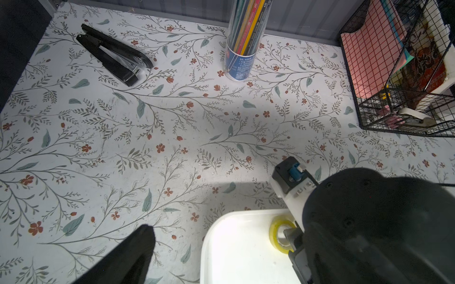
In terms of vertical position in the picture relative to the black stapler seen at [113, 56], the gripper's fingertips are further down.
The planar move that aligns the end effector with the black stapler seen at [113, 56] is 23.8 centimetres left and 8.6 centimetres up.
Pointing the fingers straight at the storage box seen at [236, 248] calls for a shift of 1.6 centimetres right and 18.3 centimetres down.
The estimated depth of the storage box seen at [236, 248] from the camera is 26.8 centimetres.
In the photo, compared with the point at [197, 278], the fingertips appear higher.
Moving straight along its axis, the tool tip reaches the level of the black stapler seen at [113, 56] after 31.0 centimetres.
